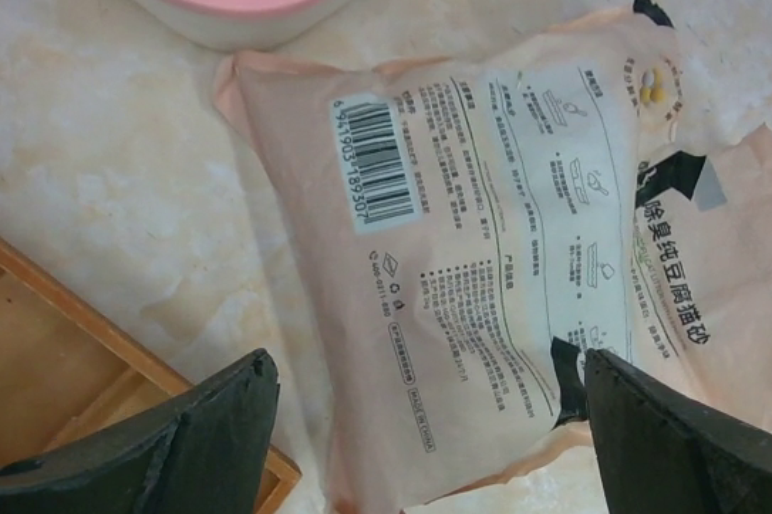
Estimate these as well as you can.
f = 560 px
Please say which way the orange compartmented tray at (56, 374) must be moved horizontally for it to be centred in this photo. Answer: right
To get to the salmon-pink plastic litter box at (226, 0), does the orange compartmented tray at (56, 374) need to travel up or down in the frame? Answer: up
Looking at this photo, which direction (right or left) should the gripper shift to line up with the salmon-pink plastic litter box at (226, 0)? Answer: left
